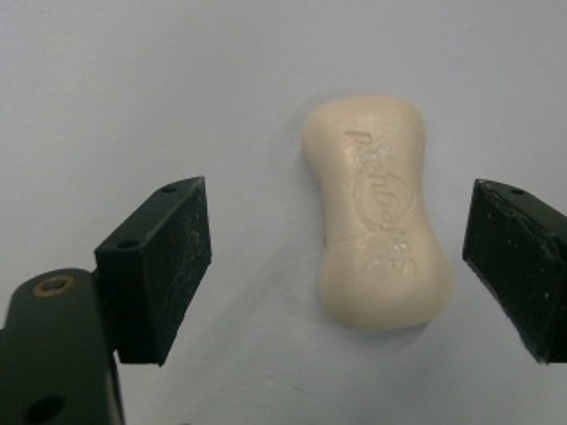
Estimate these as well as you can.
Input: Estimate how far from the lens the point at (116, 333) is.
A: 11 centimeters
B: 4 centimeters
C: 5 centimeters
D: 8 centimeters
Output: D
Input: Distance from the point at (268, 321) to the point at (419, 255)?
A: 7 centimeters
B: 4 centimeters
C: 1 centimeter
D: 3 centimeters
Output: A
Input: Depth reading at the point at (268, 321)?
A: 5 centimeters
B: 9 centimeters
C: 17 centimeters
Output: C
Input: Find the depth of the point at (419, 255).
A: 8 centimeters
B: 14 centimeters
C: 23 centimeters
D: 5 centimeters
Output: B
